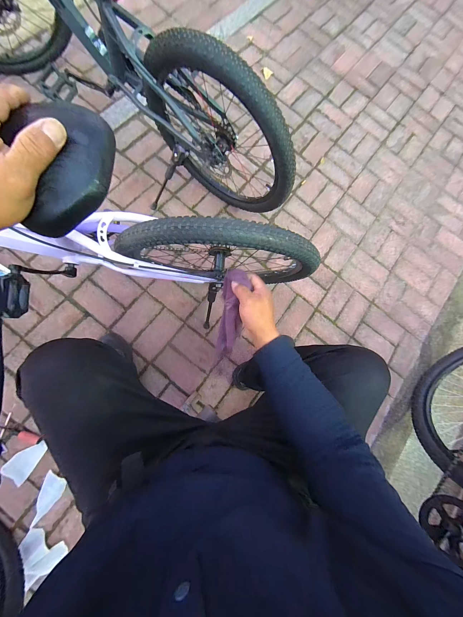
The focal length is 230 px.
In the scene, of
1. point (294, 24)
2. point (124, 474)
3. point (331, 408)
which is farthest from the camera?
point (294, 24)

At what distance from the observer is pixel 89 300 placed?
857 mm

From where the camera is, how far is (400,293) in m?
1.048

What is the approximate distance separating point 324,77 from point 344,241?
91.5 centimetres

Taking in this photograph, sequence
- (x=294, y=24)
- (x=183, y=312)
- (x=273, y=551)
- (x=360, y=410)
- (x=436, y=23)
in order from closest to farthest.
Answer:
(x=273, y=551), (x=360, y=410), (x=183, y=312), (x=294, y=24), (x=436, y=23)

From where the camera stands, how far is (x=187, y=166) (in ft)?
3.003

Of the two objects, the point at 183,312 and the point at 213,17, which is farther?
the point at 213,17

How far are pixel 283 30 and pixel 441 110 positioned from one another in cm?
94.9

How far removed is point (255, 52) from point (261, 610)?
72.47 inches

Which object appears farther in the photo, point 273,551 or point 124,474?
point 124,474

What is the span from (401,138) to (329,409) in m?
1.525

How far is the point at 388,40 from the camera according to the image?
1.265 metres

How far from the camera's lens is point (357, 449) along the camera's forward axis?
327mm

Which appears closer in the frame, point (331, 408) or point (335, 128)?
point (331, 408)

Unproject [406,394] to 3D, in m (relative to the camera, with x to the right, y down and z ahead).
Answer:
(0.742, 0.367, 0.959)

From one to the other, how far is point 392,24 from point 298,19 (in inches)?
22.70

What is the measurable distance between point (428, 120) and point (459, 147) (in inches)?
8.74

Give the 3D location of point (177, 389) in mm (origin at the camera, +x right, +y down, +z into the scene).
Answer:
(-201, 303, 842)

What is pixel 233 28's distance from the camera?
1.163 meters

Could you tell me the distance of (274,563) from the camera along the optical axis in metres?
0.193

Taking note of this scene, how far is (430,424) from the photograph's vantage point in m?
0.848

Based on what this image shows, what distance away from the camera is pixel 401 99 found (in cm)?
122.0

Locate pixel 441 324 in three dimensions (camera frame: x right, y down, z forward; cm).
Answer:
(98.2, 7.3, 105.6)
